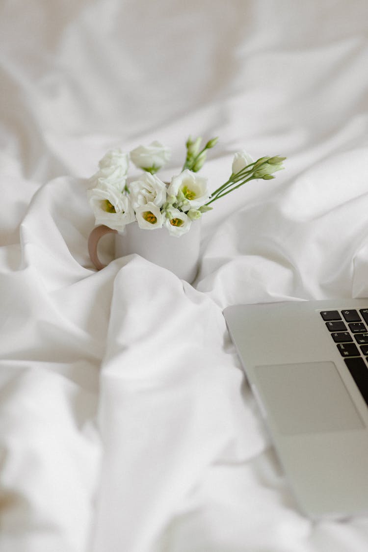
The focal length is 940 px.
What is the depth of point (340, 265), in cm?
103.7
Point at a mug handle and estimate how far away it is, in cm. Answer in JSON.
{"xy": [94, 243], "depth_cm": 101.7}
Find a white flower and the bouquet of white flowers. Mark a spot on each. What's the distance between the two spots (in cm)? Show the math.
White flower: at (111, 206), depth ≈ 96.7 cm
Bouquet of white flowers: at (160, 194), depth ≈ 94.1 cm
Gap in the image plane ≈ 5.3 cm
Depth gap = 96.7 − 94.1 = 2.6 cm
Straight-line distance = √(gap in the image plane² + depth gap²) = √(5.3² + 2.6²) = 5.9 cm
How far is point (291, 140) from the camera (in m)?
1.209
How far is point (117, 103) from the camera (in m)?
1.228
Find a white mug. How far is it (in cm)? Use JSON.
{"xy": [153, 248], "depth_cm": 99.7}
